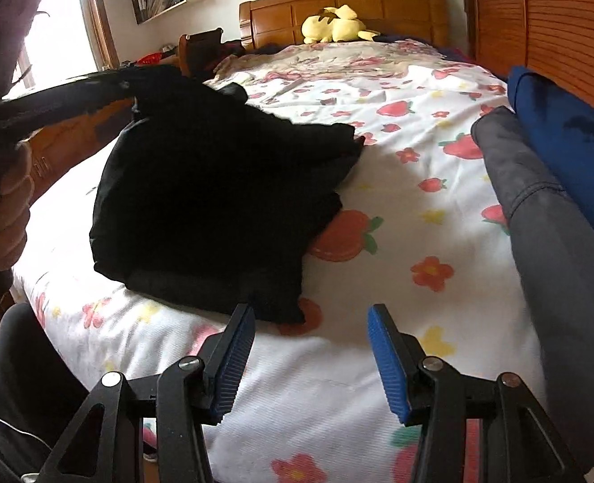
[request] Point to the yellow plush toy. Don't guess: give 'N/A' if it isn't shown.
[reply] (336, 25)
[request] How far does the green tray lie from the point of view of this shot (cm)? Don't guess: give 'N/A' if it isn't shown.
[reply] N/A
[request] Find the distance between pixel (266, 341) and pixel (356, 116). Answer in cm.
[reply] 44.8
[request] Quick check: how far is pixel (403, 105) from pixel (421, 163) (cm)?
[reply] 23.5
[request] Estimate how far pixel (117, 181) lies from the flowered bedsheet at (408, 193) in the physical scene. Answer in cm. Don't guess: give 'N/A' if it isn't shown.
[reply] 28.6
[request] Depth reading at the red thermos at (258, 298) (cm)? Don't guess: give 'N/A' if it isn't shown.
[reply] N/A
